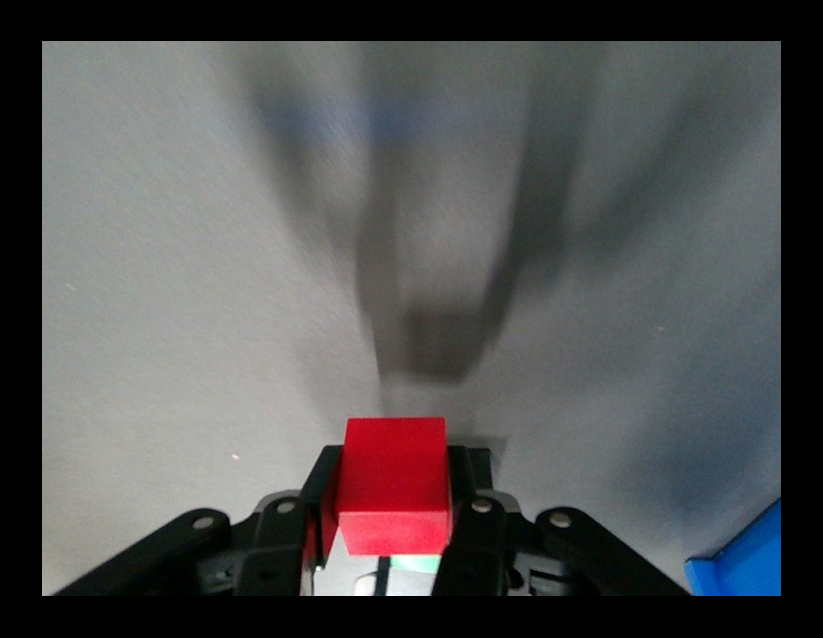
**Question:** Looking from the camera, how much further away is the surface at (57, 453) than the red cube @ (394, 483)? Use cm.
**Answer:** 9.7 cm

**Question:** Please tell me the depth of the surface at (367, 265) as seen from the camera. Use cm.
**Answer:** 15.2 cm

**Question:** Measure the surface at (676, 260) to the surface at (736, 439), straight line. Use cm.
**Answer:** 13.7 cm

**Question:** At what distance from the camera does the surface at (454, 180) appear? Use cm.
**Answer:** 13.0 cm

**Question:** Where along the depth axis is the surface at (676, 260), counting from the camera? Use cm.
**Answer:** 14.9 cm

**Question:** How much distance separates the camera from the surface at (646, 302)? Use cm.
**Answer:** 16.3 cm

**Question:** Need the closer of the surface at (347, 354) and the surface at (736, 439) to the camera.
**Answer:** the surface at (347, 354)

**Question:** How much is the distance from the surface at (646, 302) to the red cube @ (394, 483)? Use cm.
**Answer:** 11.0 cm

